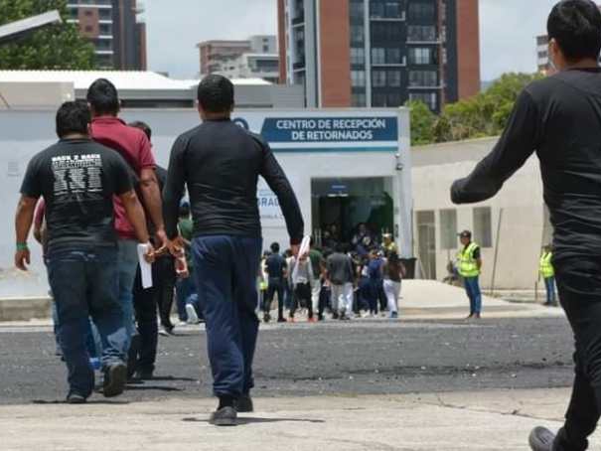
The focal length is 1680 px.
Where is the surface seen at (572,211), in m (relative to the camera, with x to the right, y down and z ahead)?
(1.00, -0.05, 6.19)

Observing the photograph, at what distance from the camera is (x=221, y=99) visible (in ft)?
29.3

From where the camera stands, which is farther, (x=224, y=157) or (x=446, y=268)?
(x=446, y=268)

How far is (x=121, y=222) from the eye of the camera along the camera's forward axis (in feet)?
34.5

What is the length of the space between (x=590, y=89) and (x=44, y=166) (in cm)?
446

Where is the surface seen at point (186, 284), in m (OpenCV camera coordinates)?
(-1.55, 0.80, 22.83)

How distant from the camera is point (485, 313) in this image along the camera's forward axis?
37120mm

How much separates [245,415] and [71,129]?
7.22ft

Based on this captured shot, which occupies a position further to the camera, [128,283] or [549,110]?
[128,283]

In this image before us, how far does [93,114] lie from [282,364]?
364cm

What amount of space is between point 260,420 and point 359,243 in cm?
3430

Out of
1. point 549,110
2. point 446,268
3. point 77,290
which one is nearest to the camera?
point 549,110

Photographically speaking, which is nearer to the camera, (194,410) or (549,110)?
(549,110)

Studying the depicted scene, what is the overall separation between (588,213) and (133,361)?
227 inches

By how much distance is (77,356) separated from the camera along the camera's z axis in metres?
9.90

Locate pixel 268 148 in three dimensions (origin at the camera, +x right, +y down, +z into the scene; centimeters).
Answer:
(-17, -41, 897)

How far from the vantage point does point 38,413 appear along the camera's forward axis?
360 inches

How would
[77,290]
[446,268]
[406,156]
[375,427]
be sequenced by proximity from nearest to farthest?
[375,427]
[77,290]
[406,156]
[446,268]

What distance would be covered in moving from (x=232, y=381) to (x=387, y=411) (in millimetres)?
1043

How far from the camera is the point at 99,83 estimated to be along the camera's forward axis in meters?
10.9

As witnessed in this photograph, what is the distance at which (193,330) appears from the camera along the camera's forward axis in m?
21.0

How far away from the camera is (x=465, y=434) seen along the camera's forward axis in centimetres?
803

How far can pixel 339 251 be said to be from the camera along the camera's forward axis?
38.5m
